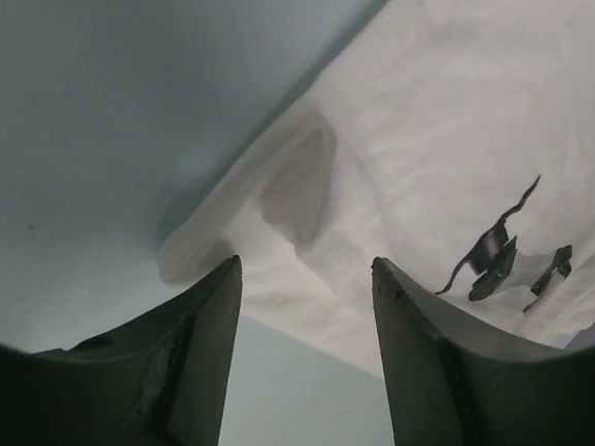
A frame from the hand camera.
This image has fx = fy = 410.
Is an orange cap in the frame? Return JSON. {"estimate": false}
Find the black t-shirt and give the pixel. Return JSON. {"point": null}
Where in the image do you see a large white t-shirt, and how far from the camera (in cm)? Return JSON. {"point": [441, 121], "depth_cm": 19.6}
